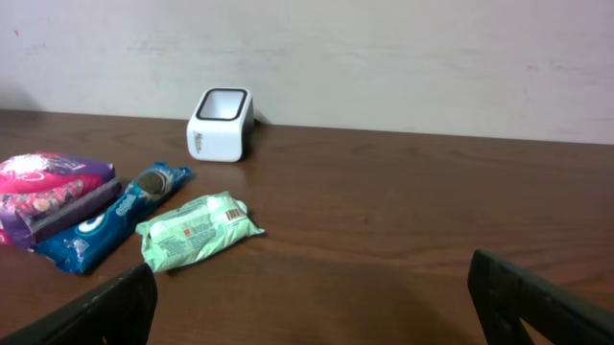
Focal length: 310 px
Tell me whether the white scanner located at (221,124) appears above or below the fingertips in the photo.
The white scanner located at (221,124) appears above the fingertips in the photo.
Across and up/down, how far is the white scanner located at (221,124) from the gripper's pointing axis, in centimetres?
Aligning the claw with the white scanner located at (221,124) in gripper coordinates takes 12.9 centimetres to the left and 5.9 centimetres down.
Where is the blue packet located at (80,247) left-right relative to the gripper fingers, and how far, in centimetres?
For the fingers to line up with the blue packet located at (80,247), the hand should shift 22.1 centimetres to the left.
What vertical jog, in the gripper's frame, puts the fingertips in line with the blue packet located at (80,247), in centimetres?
In the tool frame, the vertical correction needed to align with the blue packet located at (80,247) is 12.3 centimetres down.
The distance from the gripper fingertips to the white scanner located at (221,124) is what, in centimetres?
The gap from the gripper tips to the white scanner located at (221,124) is around 41.1 centimetres.
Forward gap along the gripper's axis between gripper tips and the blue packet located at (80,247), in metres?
The gripper's remaining advance to be level with the blue packet located at (80,247) is 0.171 metres.
